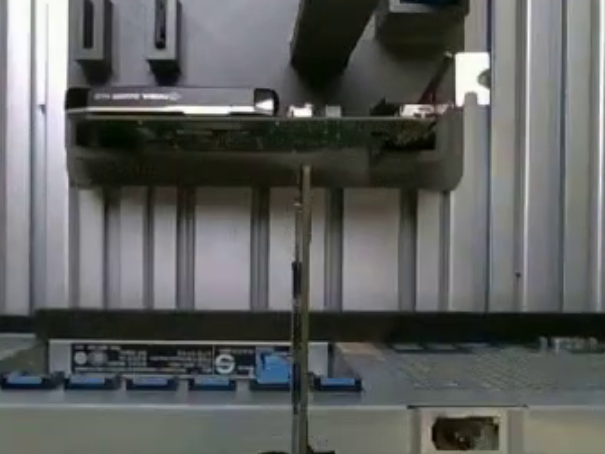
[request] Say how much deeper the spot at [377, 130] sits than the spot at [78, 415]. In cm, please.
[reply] ~11.4 cm.
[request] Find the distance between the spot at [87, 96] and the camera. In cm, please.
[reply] ~29.9 cm.
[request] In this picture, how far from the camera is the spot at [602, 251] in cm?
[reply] ~39.0 cm.
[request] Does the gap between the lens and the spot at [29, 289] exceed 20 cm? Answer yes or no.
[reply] Yes.
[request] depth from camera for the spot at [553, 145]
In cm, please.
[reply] ~39.4 cm.
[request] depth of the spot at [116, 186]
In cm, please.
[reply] ~37.1 cm.
